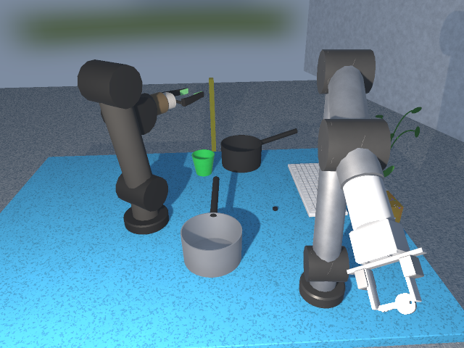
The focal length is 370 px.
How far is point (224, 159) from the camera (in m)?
1.507
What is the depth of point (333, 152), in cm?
56.0
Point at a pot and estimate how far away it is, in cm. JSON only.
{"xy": [212, 238], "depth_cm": 112.8}
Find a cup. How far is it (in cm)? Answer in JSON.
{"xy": [203, 164], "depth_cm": 143.7}
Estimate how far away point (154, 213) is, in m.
1.166
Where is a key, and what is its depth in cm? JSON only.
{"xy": [400, 304], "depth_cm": 46.9}
